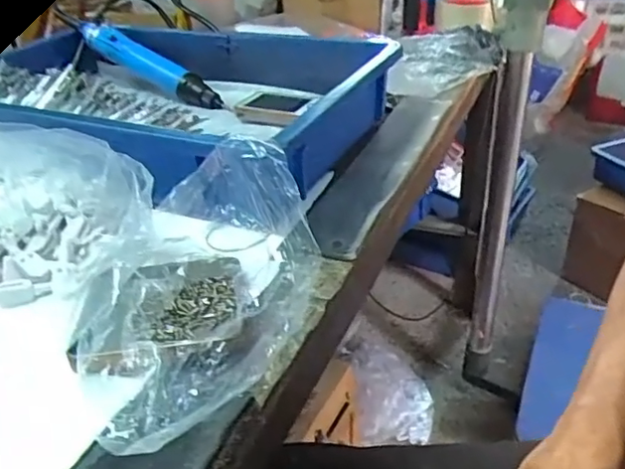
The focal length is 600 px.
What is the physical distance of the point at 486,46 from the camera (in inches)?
32.69

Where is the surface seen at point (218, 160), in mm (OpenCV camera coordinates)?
(-65, -51, 415)

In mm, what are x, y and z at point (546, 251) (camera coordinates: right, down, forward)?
(659, 49, 1693)

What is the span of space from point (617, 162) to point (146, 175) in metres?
1.337

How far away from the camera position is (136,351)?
1.056ft

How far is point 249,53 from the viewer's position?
736 millimetres

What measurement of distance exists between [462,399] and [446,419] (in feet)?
0.276

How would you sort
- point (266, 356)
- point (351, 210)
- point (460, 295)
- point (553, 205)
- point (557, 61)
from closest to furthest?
point (266, 356) → point (351, 210) → point (460, 295) → point (553, 205) → point (557, 61)

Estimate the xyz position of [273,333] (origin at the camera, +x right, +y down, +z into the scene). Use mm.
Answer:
(-23, 58, 355)

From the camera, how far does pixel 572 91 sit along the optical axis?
2507mm

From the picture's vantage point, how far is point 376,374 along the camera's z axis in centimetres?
114.0

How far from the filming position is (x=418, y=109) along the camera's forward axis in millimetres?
680

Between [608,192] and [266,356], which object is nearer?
[266,356]

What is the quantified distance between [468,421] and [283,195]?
35.77 inches

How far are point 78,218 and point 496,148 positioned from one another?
0.660 m

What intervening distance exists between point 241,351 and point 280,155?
0.141m

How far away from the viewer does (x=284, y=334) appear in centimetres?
35.7

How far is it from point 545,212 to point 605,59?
935 millimetres

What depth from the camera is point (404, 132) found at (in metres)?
0.646

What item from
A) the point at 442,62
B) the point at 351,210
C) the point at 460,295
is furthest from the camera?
the point at 460,295

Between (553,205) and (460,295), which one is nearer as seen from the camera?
(460,295)

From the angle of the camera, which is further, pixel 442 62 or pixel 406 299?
pixel 406 299

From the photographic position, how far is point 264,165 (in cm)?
40.6
